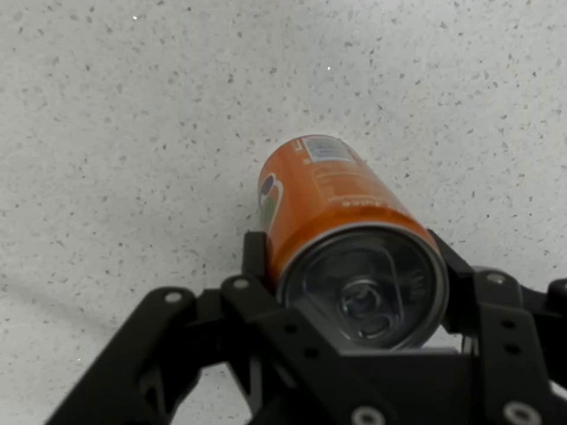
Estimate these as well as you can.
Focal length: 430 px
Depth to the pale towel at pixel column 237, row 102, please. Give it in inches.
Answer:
I can't spot any pale towel.
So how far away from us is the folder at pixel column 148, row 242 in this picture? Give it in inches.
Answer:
This photo doesn't show any folder.
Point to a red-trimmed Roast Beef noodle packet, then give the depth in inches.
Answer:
I can't answer that: there isn't a red-trimmed Roast Beef noodle packet in the photo.
